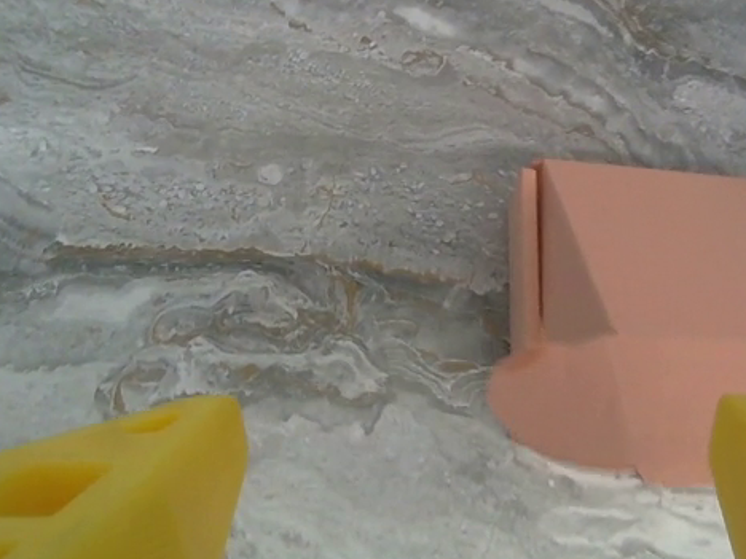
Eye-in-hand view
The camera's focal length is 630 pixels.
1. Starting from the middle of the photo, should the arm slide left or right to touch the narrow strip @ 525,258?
right
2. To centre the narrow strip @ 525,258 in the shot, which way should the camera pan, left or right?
right
